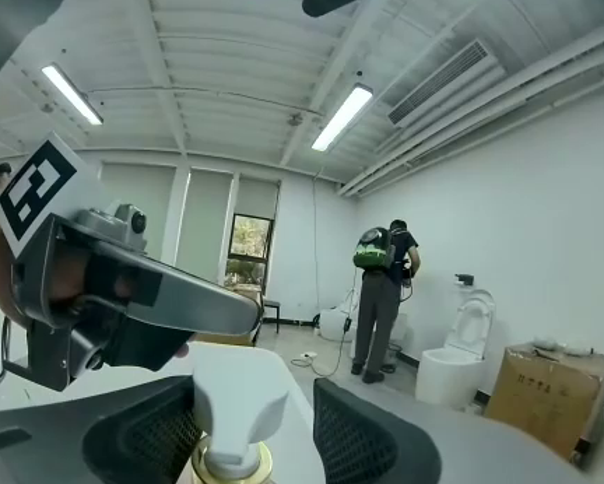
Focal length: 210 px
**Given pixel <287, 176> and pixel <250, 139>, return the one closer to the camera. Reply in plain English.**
The nearer one is pixel <250, 139>.

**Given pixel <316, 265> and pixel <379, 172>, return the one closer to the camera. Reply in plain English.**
The nearer one is pixel <379, 172>.

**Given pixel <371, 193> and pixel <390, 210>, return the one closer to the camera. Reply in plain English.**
The nearer one is pixel <390, 210>.

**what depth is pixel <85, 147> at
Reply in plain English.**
The depth is 260 cm.

